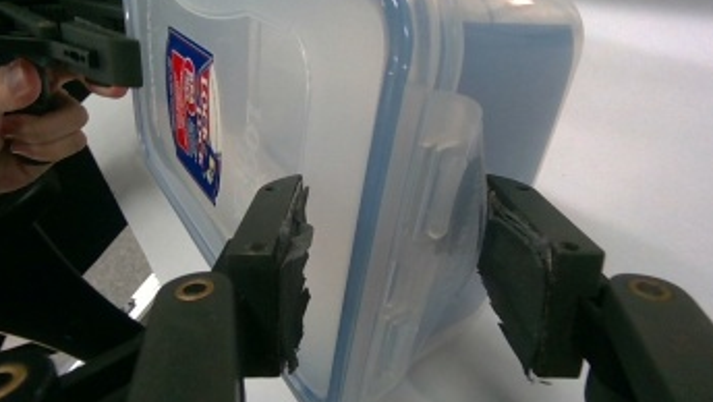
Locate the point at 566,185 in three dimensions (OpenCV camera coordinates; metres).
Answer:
(0.081, -0.006, 0.174)

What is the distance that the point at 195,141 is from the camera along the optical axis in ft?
0.713

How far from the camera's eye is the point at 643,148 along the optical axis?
165 millimetres

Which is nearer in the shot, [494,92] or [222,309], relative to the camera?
[222,309]

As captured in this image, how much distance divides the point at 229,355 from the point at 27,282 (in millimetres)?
484

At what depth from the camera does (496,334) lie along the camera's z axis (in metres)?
0.160

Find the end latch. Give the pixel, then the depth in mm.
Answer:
(440, 195), 96 mm

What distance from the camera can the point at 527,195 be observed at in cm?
9.3

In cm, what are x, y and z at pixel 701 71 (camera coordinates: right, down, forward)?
(13.0, -4.9, 16.8)

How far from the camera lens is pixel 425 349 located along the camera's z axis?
0.170 m

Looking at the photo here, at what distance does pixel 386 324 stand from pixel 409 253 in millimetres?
22

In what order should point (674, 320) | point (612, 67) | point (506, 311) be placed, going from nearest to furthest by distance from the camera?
point (674, 320) → point (506, 311) → point (612, 67)

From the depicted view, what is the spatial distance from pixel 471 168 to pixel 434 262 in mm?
25

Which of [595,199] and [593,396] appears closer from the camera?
[593,396]

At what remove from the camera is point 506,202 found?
9.3 centimetres

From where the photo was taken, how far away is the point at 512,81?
0.111m

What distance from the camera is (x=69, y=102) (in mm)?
280

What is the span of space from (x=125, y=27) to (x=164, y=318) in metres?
0.238
